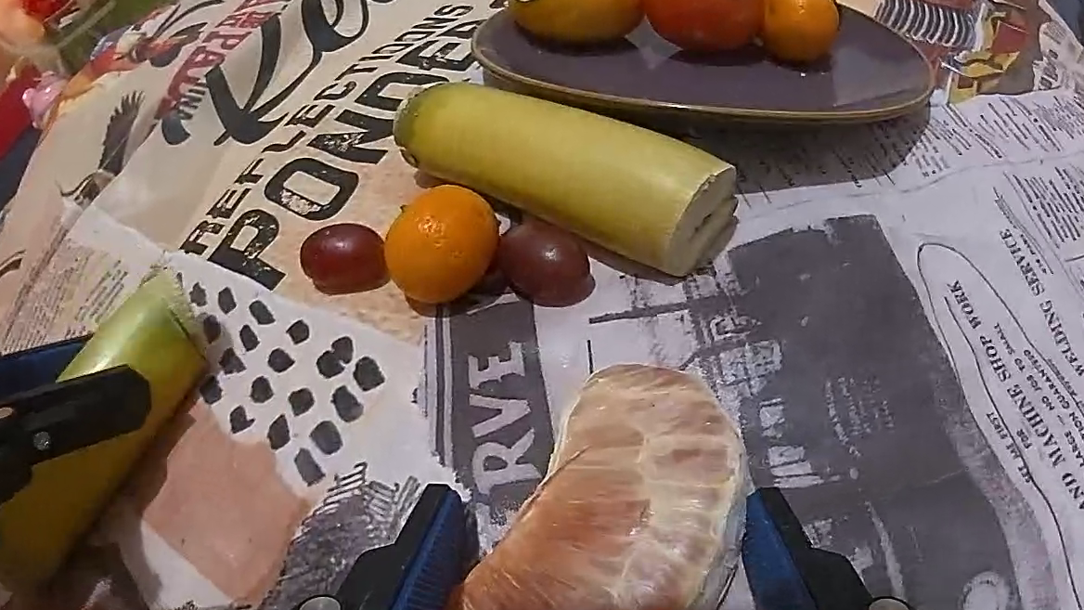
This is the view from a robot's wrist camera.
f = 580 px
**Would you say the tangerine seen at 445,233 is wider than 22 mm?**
yes

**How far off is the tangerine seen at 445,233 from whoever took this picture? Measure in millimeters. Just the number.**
147

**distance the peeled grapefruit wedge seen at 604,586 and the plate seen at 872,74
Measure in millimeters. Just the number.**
221

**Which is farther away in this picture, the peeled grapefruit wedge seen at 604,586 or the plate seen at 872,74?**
plate

